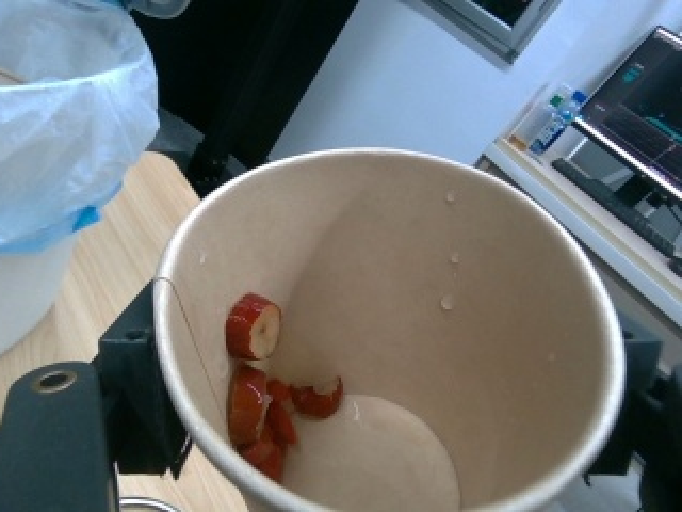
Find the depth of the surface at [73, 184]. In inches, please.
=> 9.3
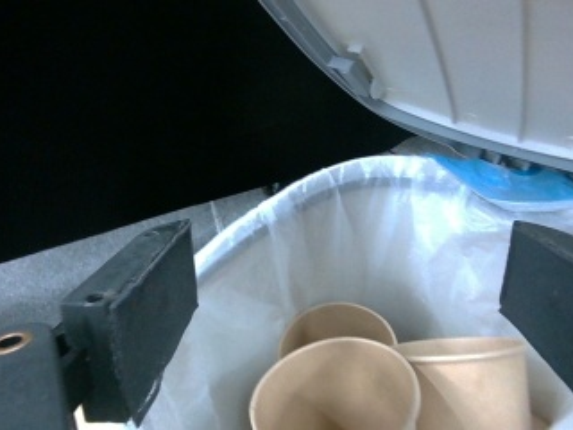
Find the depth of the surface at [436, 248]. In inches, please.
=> 8.8
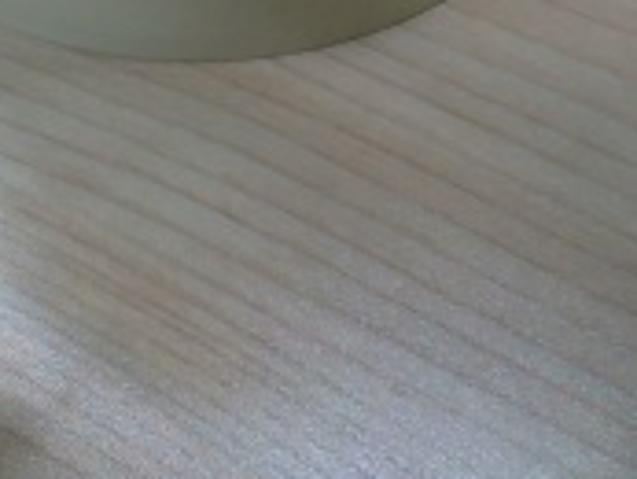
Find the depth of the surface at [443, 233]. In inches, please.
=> 4.4
